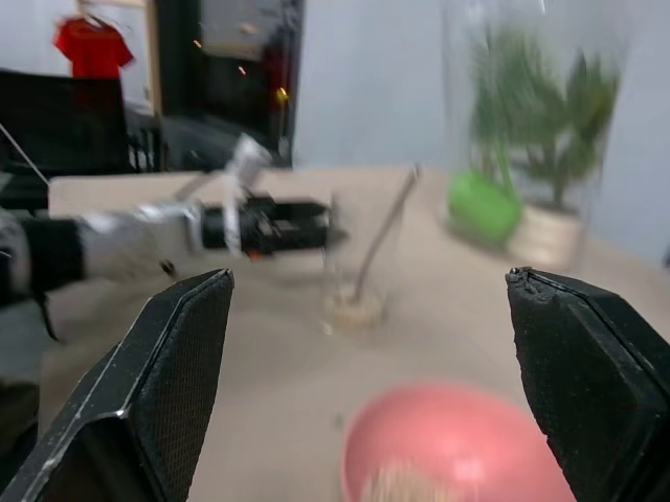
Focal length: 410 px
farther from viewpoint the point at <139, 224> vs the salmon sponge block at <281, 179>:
Not in this picture
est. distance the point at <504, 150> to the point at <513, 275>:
45.1 centimetres
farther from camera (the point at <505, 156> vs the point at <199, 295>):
The point at <505, 156>
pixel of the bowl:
<461, 440>
